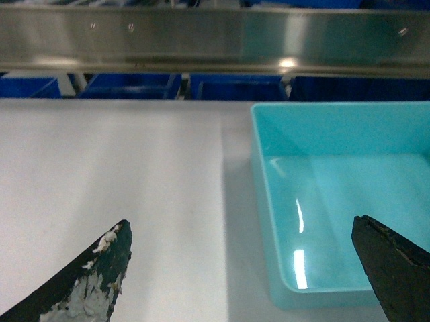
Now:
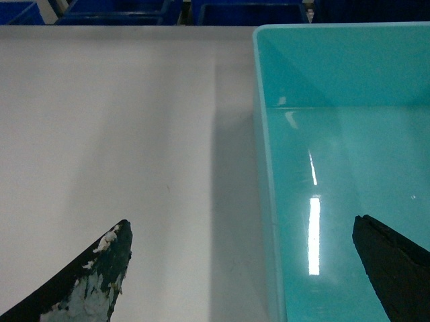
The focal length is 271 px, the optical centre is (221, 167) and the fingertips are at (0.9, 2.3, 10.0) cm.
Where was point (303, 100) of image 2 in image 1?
[286, 151]
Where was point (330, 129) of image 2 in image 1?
[306, 171]
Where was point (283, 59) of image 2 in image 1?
[273, 125]
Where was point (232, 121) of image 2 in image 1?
[235, 166]
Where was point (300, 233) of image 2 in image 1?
[292, 240]
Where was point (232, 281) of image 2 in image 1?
[242, 274]
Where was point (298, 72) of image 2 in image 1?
[284, 133]
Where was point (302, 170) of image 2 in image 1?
[289, 198]
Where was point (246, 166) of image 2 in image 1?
[249, 196]
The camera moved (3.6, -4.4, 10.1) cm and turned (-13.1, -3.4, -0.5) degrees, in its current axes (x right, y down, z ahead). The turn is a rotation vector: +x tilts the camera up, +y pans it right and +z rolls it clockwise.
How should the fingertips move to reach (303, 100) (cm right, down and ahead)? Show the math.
Match in image 1: (286, 151)
Lens distortion: small
Corrected for the turn = (286, 151) rotated by (13.1, 3.4, 0.5) degrees = (307, 87)
Disparity in y = 87 − 100 = -13 px
Pixels from centre = 87 − 167 = -80 px
Depth = (focal length × move down − pixels from centre × move ahead) ÷ disparity = (271 × (-4.4) − (-80) × 10.1) ÷ (-13) = (-1192.4 − (-808)) ÷ (-13) = -384.4 ÷ (-13) = 29.6 cm
Right of the camera = (x − centre x) × depth ÷ focal length = (303 − 221) × 29.6 ÷ 271 = 9.0 cm
Down from the camera = (y − centre y) × depth ÷ focal length = (100 − 167) × 29.6 ÷ 271 = -7.3 cm
From the fingertips = (right, down, depth) − fingertips = (9.0, -7.3, 29.6) − (0.9, 2.3, 10.0) = (8.1, -9.6, 19.6) cm
Between the fingers? no
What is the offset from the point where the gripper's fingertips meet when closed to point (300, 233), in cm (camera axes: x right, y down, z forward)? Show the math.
Match in image 1: (292, 240)
Lens distortion: small
Corrected for the turn = (292, 240) rotated by (13.1, 3.4, 0.5) degrees = (306, 178)
Disparity in y = 178 − 233 = -55 px
Pixels from centre = 178 − 167 = 11 px
Depth = (focal length × move down − pixels from centre × move ahead) ÷ disparity = (271 × (-4.4) − 11 × 10.1) ÷ (-55) = (-1192.4 − 111.1) ÷ (-55) = -1303.5 ÷ (-55) = 23.7 cm
Right of the camera = (x − centre x) × depth ÷ focal length = (300 − 221) × 23.7 ÷ 271 = 6.9 cm
Down from the camera = (y − centre y) × depth ÷ focal length = (233 − 167) × 23.7 ÷ 271 = 5.8 cm
From the fingertips = (right, down, depth) − fingertips = (6.9, 5.8, 23.7) − (0.9, 2.3, 10.0) = (6.0, 3.5, 13.7) cm
Between the fingers? no
